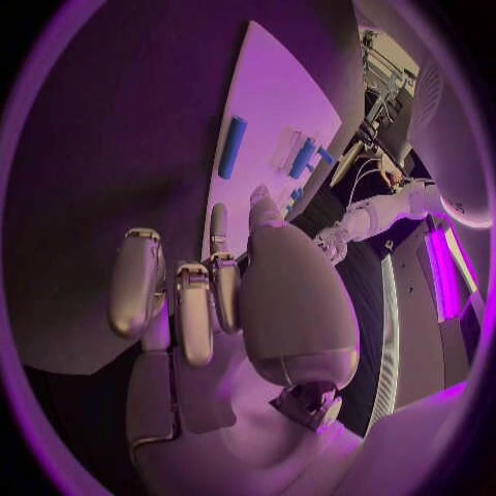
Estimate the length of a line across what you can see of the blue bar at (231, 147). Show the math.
Physical size ≈ 4.9 cm
Edge pixels: (222, 177), (240, 118)
Size in pixels = √((240 − 222)² + (177 − 118)²) = 62 px
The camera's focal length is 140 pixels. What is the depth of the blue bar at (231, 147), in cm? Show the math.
Depth = focal length × physical size ÷ size in pixels = 140 × 4.9 ÷ 62 = 11.1 cm
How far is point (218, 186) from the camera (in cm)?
16.0
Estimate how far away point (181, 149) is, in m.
0.100
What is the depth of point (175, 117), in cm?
7.7
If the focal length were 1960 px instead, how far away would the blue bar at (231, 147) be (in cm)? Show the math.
Depth = focal length × physical size ÷ size in pixels = 1960 × 4.9 ÷ 62 = 154.9 cm
